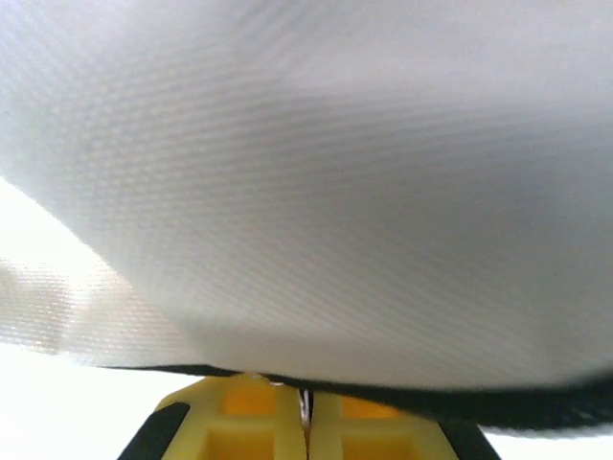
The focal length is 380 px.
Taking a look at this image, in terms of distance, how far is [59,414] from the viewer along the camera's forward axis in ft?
0.56

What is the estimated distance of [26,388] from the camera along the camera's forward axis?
0.17 m

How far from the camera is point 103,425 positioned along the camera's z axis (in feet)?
0.55

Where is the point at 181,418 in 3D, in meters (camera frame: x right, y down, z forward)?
(-0.020, 0.030, 0.060)

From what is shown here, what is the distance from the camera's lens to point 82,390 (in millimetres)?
167

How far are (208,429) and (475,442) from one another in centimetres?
4.0

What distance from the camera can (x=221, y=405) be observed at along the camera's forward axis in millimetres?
66

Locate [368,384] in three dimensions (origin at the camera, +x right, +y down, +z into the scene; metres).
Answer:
(0.010, 0.025, 0.062)

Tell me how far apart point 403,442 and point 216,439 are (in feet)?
0.10

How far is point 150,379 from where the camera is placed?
16.1 centimetres

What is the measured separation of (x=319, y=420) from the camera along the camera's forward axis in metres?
0.06

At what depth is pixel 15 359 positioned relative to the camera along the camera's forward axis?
0.17 metres

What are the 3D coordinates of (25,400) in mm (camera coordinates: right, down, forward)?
(-129, 79, 173)

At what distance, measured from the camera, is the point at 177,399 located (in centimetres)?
6.6
